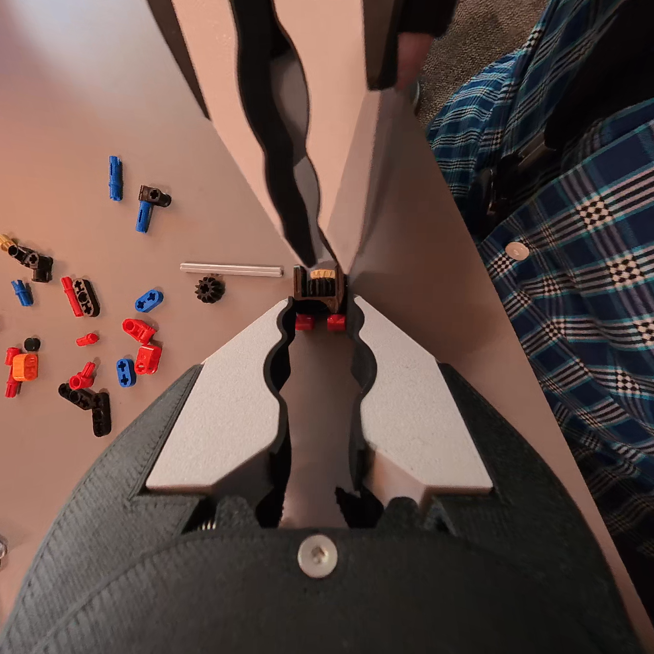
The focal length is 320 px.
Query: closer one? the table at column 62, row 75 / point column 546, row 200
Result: point column 546, row 200
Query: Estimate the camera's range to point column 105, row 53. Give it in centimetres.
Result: 19.0 cm
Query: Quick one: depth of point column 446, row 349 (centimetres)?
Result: 14.8 cm
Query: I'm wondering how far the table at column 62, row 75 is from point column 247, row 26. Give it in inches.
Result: 7.1 in
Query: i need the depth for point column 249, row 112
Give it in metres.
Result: 0.109 m
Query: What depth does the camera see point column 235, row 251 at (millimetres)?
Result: 168 mm
